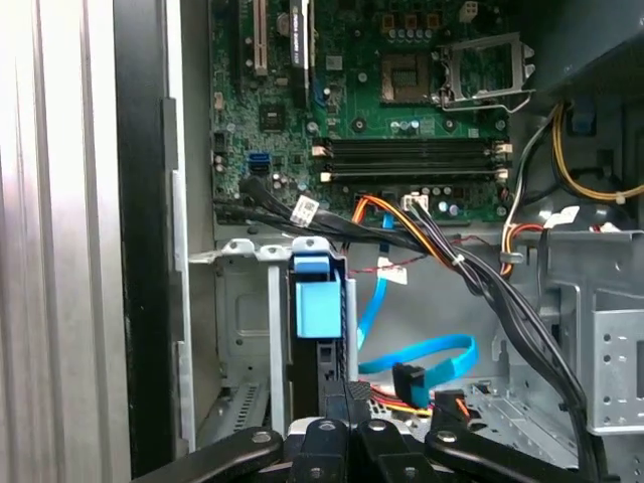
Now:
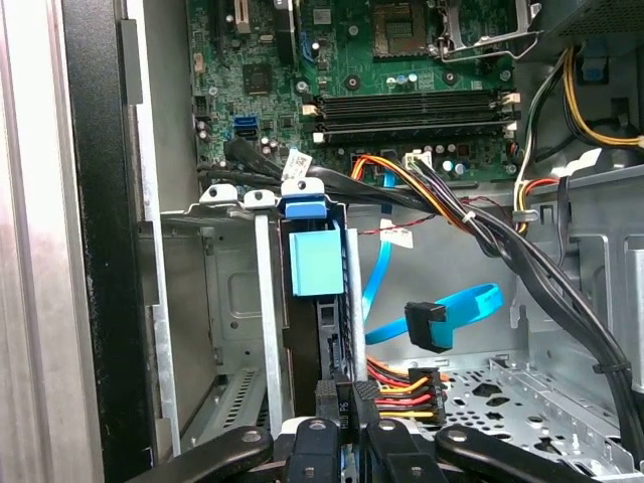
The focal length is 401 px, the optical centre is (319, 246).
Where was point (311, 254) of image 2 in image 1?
[314, 303]
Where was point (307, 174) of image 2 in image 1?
[314, 217]
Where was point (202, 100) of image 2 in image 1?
[220, 136]
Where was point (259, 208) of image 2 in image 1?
[272, 261]
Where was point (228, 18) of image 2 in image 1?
[248, 63]
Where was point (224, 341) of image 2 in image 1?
[230, 357]
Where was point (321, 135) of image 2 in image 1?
[328, 175]
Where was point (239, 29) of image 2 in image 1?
[258, 72]
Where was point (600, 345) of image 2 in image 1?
[565, 386]
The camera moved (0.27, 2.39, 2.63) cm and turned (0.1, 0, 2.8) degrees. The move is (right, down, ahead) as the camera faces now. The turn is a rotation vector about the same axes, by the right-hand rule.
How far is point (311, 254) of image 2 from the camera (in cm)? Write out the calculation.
Match in image 1: (314, 303)
Lens distortion: small
Corrected for the turn = (314, 303) rotated by (-0.1, 0, -2.8) degrees = (317, 304)
Parallax in y = 304 - 254 = 50 px
Pixels from centre = 304 - 246 = 58 px
Depth = (focal length × move down - pixels from centre × move ahead) / parallax = (401 × 2.39 - 58 × 2.63) / 50 = (958.39 - 152.54) / 50 = 805.85 / 50 = 16.1 cm
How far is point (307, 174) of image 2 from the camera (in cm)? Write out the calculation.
Match in image 1: (314, 217)
Lens distortion: small
Corrected for the turn = (314, 217) rotated by (-0.1, 0, -2.8) degrees = (313, 218)
Parallax in y = 218 - 174 = 44 px
Pixels from centre = 218 - 246 = -28 px
Depth = (focal length × move down - pixels from centre × move ahead) / parallax = (401 × 2.39 - (-28) × 2.63) / 44 = (958.39 - (-73.64)) / 44 = 1032.03 / 44 = 23.5 cm
